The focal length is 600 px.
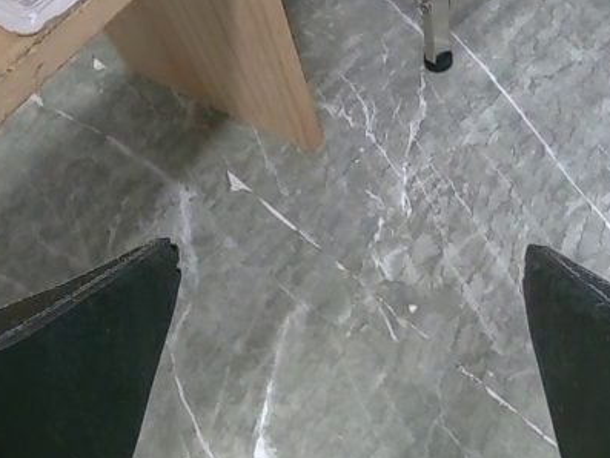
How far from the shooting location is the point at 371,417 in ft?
1.157

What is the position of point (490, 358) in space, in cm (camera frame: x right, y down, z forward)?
(11.0, 7.7, 35.2)

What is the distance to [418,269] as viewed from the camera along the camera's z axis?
1.274ft

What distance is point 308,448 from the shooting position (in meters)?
0.353

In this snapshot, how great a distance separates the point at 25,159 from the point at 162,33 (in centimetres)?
16.4

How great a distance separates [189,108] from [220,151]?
5.6 centimetres

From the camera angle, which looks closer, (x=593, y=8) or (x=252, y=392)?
(x=252, y=392)

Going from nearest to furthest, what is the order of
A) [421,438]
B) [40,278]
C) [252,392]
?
[421,438], [252,392], [40,278]

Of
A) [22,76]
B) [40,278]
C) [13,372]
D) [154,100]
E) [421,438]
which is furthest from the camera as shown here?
[154,100]

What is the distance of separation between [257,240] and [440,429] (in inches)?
6.82

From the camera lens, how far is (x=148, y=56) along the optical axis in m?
0.484

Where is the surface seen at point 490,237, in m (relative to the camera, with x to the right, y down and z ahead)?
(0.123, 0.006, 0.388)

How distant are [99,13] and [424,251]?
9.50 inches

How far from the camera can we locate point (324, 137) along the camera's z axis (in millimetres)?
455

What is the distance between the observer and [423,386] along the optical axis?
1.160 feet

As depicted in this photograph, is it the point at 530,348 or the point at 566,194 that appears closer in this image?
the point at 530,348

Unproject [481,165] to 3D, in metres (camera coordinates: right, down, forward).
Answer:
(0.125, -0.045, 0.415)

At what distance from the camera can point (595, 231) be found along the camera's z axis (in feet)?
1.227

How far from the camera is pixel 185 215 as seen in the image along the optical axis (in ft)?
1.466

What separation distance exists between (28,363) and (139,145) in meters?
0.415

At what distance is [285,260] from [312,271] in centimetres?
2.1

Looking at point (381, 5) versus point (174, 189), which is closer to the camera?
point (174, 189)

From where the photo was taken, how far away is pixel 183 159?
47.2cm
